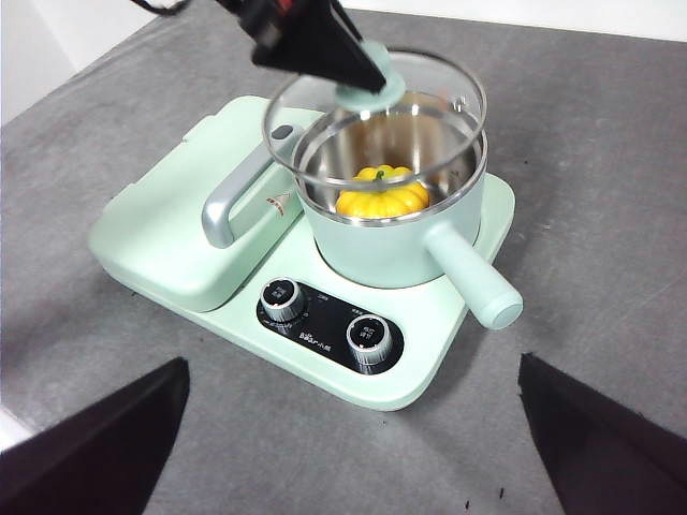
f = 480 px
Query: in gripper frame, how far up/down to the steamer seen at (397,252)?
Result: You'd move 58 mm down.
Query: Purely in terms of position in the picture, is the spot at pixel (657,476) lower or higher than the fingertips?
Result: The spot at pixel (657,476) is lower in the picture.
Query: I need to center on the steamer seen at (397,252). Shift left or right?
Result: Right, I think.
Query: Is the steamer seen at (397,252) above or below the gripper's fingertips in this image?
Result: The steamer seen at (397,252) appears above the gripper's fingertips in the image.
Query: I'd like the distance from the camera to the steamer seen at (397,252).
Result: 366 mm from the camera.
